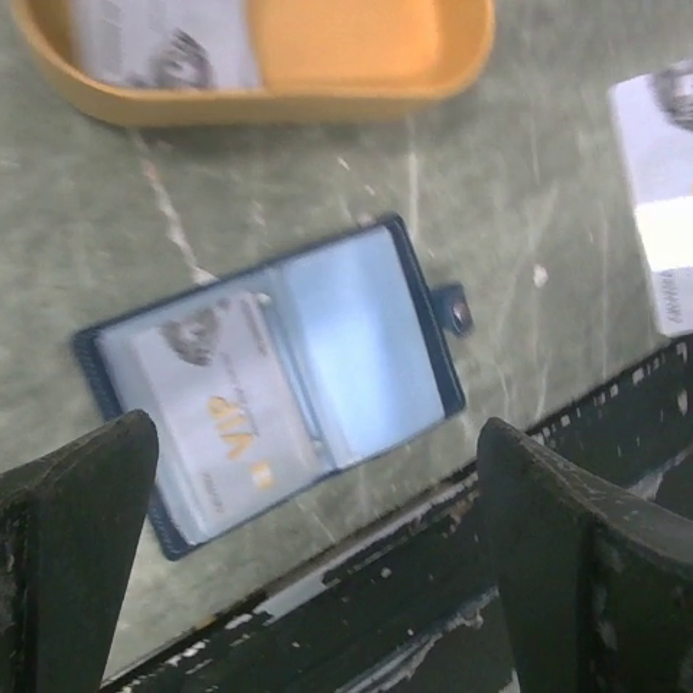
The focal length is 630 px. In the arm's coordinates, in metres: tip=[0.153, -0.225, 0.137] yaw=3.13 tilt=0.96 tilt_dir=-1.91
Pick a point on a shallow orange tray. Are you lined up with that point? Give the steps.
Shallow orange tray: pixel (361, 58)
Spot straight below the gripper: (205, 392)
Offset right in the picture ≈ 0.071 m
Offset up in the picture ≈ 0.154 m
Picture right, in the arm's axes = (cos(yaw), sin(yaw)) = (cos(3.13), sin(3.13)) = (-1.000, 0.012)
Picture up, in the arm's axes = (-sin(yaw), cos(yaw)) = (-0.012, -1.000)
Move = offset right × picture right + offset up × picture up = 0.071 × (-1.000, 0.012) + 0.154 × (-0.012, -1.000) = (-0.073, -0.153) m
New position = tip + move = (0.153, -0.225) + (-0.073, -0.153) = (0.080, -0.378) m
Length of the move = √((-0.073)² + (-0.153)²) = 0.170 m
Lined up (within 0.02 m)? 0.170 ≥ 0.02, so no
